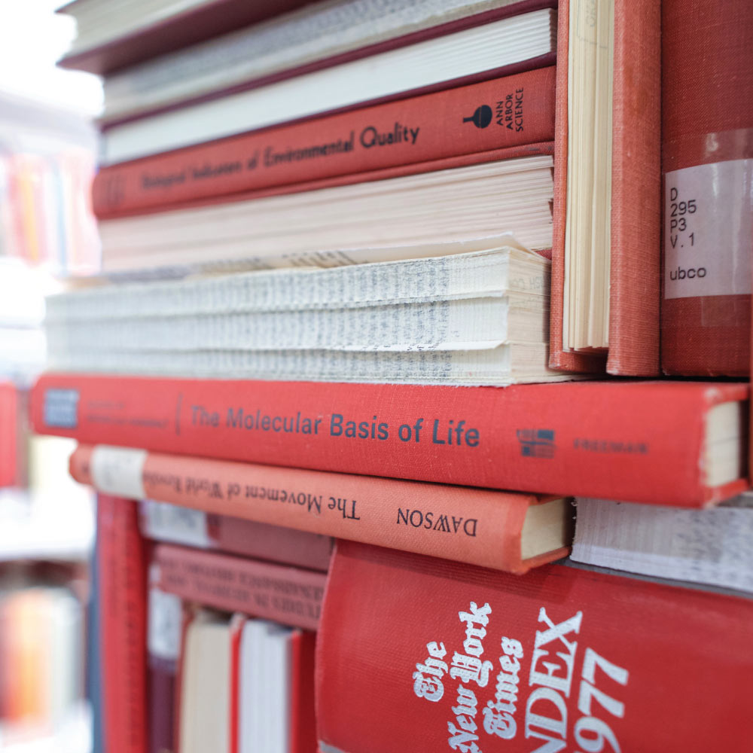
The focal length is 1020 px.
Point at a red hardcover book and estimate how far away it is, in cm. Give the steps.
Pixel: (426, 431)
Edge pixels: (36, 410), (742, 452)
Span in pixels = sqrt((742 - 36)^2 + (452 - 410)^2) = 707 px
Real span: about 23.0 cm
Distance = focal length * real span / span in pixels = 1020 * 23.0 / 707 = 33.2 cm
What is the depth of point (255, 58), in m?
0.431
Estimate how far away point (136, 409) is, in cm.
42.0
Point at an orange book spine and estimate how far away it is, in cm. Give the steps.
Pixel: (330, 505)
Edge pixels: (70, 460), (563, 550)
Span in pixels = sqrt((563 - 70)^2 + (550 - 460)^2) = 501 px
Real span: about 17.5 cm
Distance = focal length * real span / span in pixels = 1020 * 17.5 / 501 = 35.6 cm
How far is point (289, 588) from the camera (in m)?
0.416
